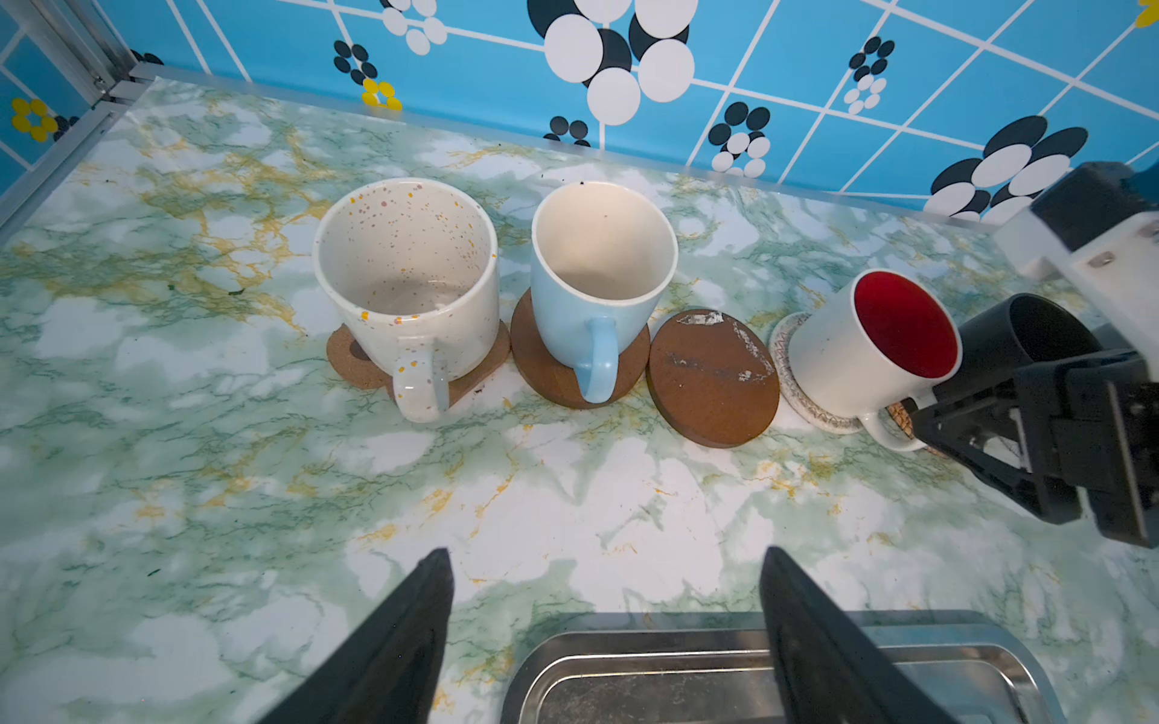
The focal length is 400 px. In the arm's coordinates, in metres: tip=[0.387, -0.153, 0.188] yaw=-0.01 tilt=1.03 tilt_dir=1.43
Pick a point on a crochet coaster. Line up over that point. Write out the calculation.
Crochet coaster: at (782, 364)
Going straight down, the gripper lands at: (539, 590)
Error right in the picture ≈ 0.190 m
Error up in the picture ≈ 0.154 m
Picture right, in the arm's axes = (cos(yaw), sin(yaw)) = (cos(-0.01), sin(-0.01)) = (1.000, -0.010)
Picture up, in the arm's axes = (-sin(yaw), cos(yaw)) = (0.010, 1.000)
Move = error right * picture right + error up * picture up = 0.190 * (1.000, -0.010) + 0.154 * (0.010, 1.000) = (0.192, 0.152) m
Target = tip + move = (0.387, -0.153) + (0.192, 0.152) = (0.579, -0.001) m
Distance to move = sqrt(0.192^2 + 0.152^2) = 0.245 m
Already lined up (within 0.02 m)? 0.245 >= 0.02, so no
